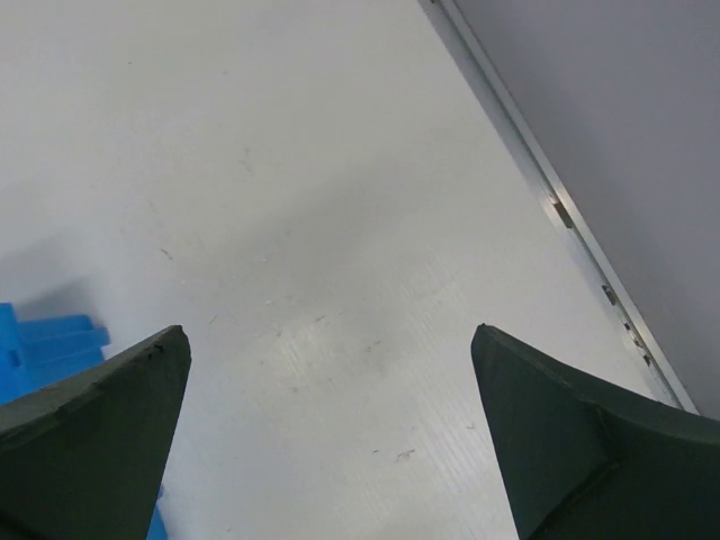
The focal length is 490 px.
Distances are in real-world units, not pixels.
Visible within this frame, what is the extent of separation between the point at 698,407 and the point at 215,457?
0.398 m

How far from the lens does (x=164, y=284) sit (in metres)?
0.404

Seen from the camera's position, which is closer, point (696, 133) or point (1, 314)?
point (1, 314)

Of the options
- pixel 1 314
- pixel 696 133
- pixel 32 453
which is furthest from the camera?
pixel 696 133

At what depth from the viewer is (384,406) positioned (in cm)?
40.3

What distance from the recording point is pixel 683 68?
1.233 feet

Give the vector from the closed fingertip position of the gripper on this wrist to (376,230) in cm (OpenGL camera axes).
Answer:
(2.2, 5.2, -25.6)

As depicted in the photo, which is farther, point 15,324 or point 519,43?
point 519,43

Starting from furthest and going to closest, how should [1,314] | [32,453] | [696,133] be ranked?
[696,133] → [1,314] → [32,453]

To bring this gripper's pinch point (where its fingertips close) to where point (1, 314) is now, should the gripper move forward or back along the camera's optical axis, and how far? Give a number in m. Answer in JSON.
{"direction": "forward", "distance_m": 0.144}

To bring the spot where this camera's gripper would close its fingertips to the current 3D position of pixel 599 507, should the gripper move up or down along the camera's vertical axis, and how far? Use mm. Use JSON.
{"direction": "down", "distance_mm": 20}

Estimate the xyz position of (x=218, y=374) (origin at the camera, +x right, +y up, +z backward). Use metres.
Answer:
(-0.119, -0.088, -0.403)

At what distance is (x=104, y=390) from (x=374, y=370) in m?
0.324

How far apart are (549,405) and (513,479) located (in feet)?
0.100

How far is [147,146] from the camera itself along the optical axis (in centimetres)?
40.5

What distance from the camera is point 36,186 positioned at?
0.404 m

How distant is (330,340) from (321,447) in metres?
0.090

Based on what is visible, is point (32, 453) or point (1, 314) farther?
point (1, 314)

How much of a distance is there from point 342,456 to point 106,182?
30.7cm

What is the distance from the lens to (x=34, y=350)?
0.307 m

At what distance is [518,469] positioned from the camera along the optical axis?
114mm

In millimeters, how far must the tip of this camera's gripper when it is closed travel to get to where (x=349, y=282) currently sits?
256

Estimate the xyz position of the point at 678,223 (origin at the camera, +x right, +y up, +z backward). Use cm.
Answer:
(24.2, 3.5, -38.0)

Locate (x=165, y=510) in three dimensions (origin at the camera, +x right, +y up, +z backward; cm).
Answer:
(-16.5, -20.4, -40.1)

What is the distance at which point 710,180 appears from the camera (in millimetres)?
373

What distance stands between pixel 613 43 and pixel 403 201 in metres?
0.201

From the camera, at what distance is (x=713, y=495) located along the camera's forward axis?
58 mm
